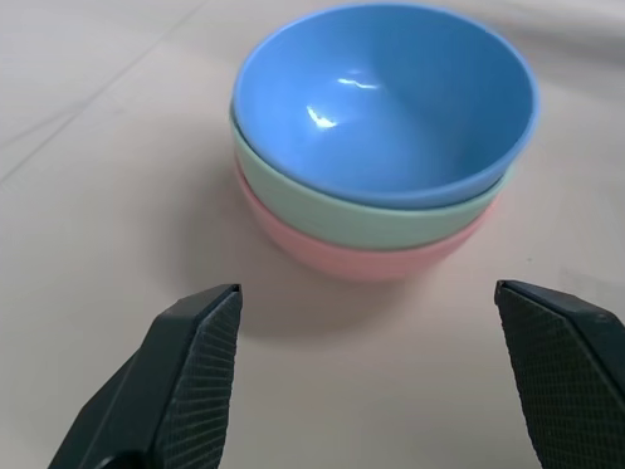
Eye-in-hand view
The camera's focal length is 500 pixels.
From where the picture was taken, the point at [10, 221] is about twenty-eight centimetres away.
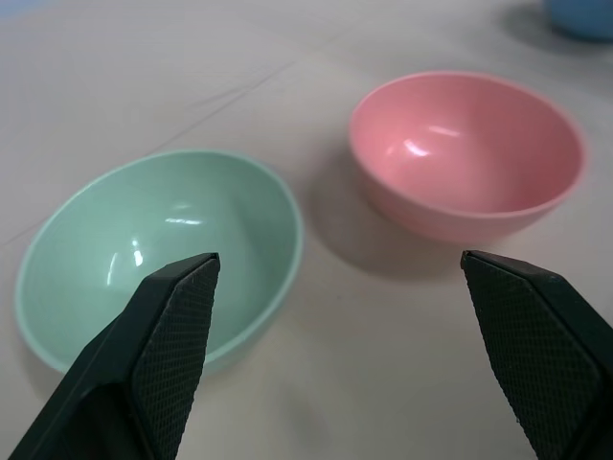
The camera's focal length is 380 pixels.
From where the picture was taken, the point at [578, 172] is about nineteen centimetres away.
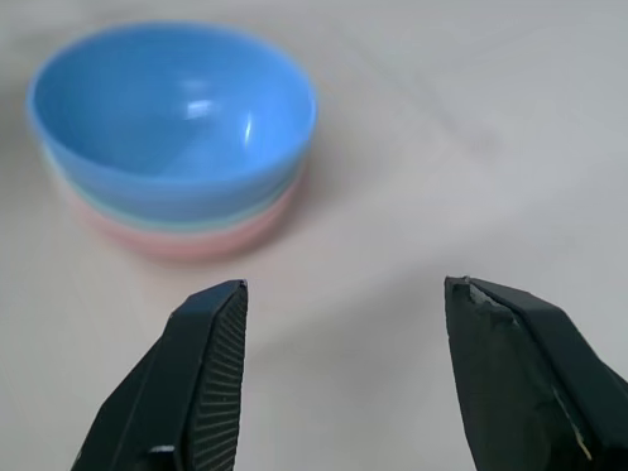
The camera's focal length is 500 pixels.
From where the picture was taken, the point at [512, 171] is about thirty-eight centimetres away.
